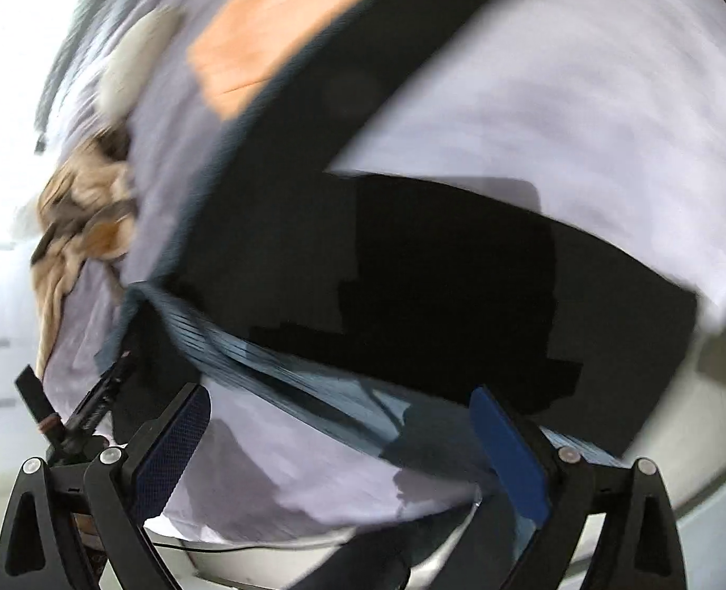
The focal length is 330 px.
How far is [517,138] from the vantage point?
0.157 meters

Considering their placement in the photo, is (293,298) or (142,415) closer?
(293,298)

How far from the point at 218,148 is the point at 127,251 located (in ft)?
0.899

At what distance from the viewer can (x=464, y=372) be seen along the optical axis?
0.555 ft

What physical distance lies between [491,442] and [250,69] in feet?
1.237

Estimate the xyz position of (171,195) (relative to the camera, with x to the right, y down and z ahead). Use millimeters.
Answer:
(-247, -131, 354)

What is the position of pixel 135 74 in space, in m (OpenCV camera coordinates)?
(-0.546, -0.548, 0.506)

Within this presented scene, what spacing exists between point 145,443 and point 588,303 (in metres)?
0.193

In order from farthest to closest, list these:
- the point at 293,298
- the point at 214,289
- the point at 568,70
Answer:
the point at 214,289
the point at 293,298
the point at 568,70

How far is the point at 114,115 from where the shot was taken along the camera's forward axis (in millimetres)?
564

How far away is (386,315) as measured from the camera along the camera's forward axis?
195 mm

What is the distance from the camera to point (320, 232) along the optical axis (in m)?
0.222

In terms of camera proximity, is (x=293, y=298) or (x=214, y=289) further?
(x=214, y=289)

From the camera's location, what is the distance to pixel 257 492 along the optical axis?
0.263 m

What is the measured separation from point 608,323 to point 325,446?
0.205 metres

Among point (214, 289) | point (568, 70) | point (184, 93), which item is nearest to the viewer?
point (568, 70)

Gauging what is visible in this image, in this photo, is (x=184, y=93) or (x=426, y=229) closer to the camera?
(x=426, y=229)

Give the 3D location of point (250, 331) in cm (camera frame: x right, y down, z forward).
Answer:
(-9.3, 3.0, 25.6)

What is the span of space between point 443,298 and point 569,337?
0.075m

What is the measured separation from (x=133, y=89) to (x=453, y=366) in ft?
2.953

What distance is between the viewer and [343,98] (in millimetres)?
218

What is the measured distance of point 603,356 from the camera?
133 mm

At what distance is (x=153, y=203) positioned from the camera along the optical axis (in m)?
0.376
